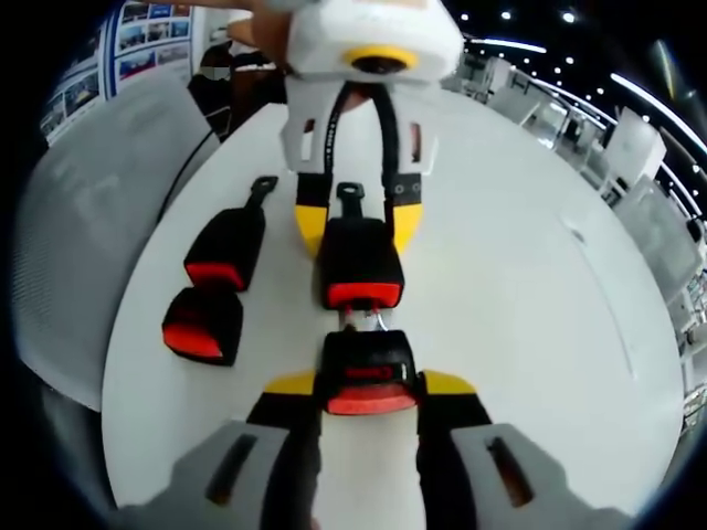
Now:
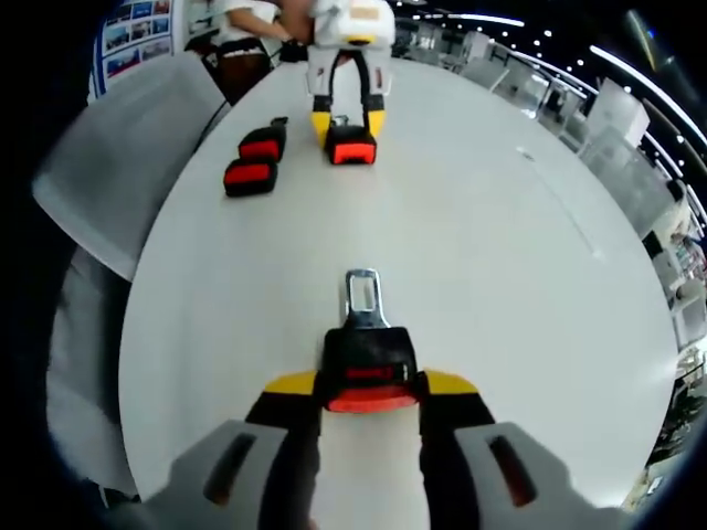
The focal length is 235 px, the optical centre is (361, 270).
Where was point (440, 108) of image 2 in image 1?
[480, 160]
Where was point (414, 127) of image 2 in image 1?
[455, 202]
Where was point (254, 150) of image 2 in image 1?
[203, 273]
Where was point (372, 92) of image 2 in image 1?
[403, 169]
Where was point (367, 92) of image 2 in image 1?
[393, 169]
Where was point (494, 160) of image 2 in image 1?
[550, 256]
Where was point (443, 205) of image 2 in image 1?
[488, 386]
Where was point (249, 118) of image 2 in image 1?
[230, 169]
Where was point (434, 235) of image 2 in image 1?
hidden
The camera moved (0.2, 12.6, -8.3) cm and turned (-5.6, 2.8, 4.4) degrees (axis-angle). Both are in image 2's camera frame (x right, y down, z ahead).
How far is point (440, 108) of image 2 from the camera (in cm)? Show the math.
Same point in image 1: (480, 160)
Lens distortion: too large to triangulate
Estimated depth ≈ 43.3 cm
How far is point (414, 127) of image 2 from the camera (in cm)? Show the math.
Same point in image 1: (455, 202)
Lens distortion: too large to triangulate
Estimated depth ≈ 33.3 cm
